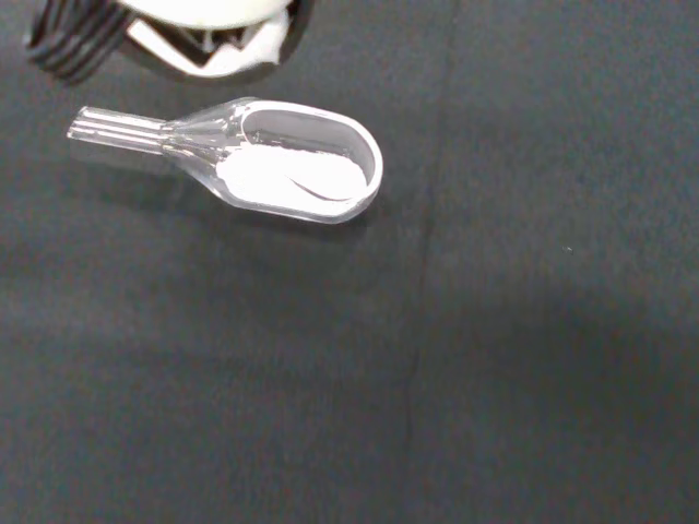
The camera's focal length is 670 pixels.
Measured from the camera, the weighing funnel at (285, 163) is 0.226 meters away.
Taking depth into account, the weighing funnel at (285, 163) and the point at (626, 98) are 0.135 meters apart.
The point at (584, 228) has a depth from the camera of 0.232 meters.
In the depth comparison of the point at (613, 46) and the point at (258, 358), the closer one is the point at (258, 358).
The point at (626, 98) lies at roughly 0.258 meters from the camera.
